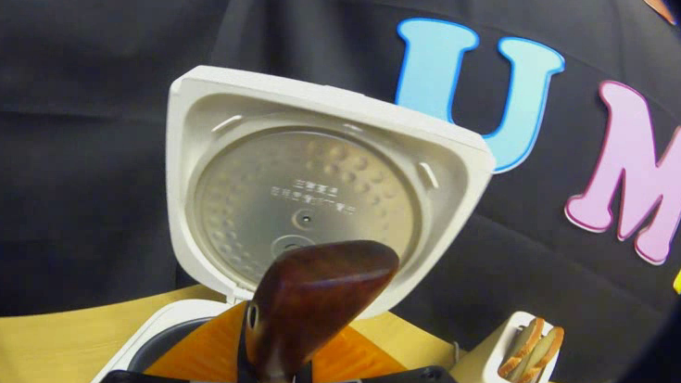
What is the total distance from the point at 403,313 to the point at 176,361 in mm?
606

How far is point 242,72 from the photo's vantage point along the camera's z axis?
0.588 feet

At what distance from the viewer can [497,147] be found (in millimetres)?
493

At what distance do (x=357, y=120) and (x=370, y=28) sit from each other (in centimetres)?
47.6

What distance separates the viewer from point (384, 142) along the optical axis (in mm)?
190

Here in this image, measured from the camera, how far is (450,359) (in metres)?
0.47

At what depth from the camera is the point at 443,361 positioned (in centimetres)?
45.8

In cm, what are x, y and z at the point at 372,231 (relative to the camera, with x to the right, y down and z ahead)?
(2.6, 3.5, 23.0)

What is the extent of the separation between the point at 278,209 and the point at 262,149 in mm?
57

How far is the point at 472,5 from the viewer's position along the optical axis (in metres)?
0.43

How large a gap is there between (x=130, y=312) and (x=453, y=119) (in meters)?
0.68

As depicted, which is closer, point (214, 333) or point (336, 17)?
point (214, 333)

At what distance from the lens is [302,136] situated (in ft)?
0.63

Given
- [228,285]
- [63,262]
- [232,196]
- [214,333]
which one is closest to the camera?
[214,333]

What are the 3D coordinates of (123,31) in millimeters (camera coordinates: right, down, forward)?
(-571, -507, 539)

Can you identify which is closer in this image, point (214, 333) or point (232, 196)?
point (214, 333)

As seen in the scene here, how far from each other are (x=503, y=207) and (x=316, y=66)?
1.603 feet

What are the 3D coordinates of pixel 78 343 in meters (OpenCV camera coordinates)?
(-0.334, 0.257, 0.233)

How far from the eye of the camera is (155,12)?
1.830 ft

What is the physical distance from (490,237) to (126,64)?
101.0cm

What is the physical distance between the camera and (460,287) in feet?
1.80

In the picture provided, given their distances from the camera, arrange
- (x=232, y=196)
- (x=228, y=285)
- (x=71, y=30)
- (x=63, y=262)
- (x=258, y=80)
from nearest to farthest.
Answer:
(x=258, y=80)
(x=232, y=196)
(x=228, y=285)
(x=71, y=30)
(x=63, y=262)

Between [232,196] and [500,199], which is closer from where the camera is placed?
[232,196]
